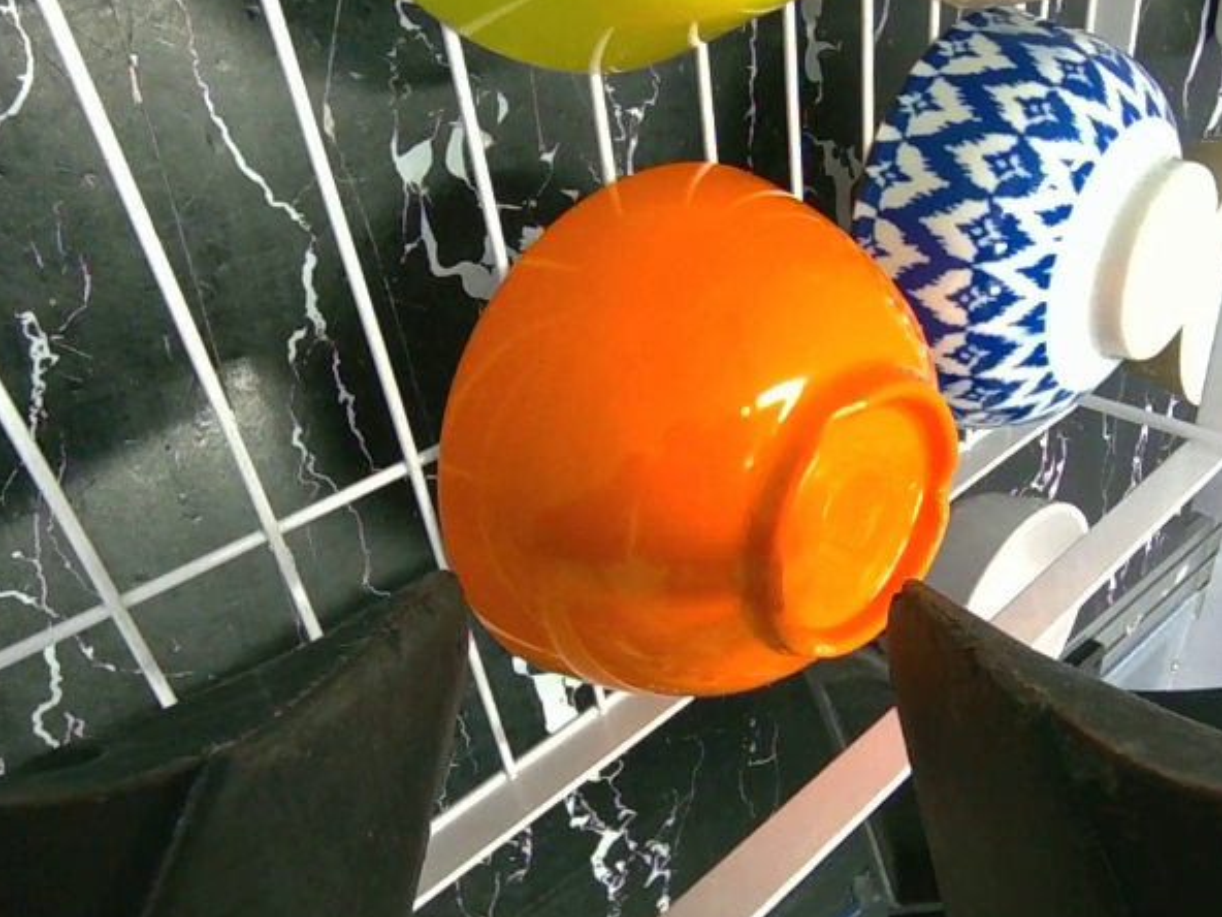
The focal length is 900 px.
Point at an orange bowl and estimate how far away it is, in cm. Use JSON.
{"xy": [700, 443], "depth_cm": 15.0}
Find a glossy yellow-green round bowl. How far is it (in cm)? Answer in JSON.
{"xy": [566, 23], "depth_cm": 13.7}
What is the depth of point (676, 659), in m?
0.168
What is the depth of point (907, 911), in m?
0.235
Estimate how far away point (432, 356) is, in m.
0.208
